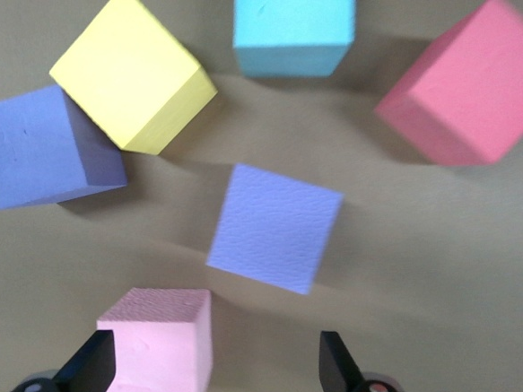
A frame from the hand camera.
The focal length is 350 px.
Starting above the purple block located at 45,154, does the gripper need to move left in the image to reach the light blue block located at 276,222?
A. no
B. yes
A.
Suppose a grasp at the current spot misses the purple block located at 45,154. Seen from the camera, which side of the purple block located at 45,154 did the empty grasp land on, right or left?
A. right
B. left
A.
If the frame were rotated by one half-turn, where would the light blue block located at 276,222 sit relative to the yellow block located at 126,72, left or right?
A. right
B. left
B.
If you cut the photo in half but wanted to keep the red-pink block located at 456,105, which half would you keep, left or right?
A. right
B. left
A.
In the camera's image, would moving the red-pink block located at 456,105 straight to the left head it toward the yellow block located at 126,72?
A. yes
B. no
A.
